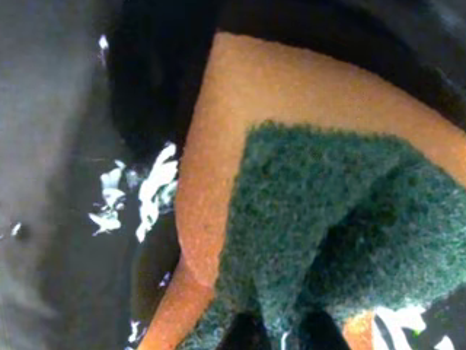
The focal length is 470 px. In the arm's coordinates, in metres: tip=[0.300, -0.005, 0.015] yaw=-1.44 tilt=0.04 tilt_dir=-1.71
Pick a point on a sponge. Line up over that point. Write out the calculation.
Sponge: at (341, 204)
Spot straight below the gripper: (276, 328)
Gap right in the image ≈ 0.010 m
Gap up in the image ≈ 0.032 m
Image right, in the arm's axes = (cos(yaw), sin(yaw)) = (cos(-1.44), sin(-1.44)) = (0.130, -0.991)
Image up, in the arm's axes = (-sin(yaw), cos(yaw)) = (0.991, 0.130)
Move = gap right × image right + gap up × image up = 0.010 × (0.130, -0.991) + 0.032 × (0.991, 0.130) = (0.033, -0.006) m
Target = tip + move = (0.300, -0.005) + (0.033, -0.006) = (0.333, -0.011) m
Length of the move = √(0.033² + (-0.006)²) = 0.034 m
Lined up already (within 0.02 m)? 0.034 ≥ 0.02, so no
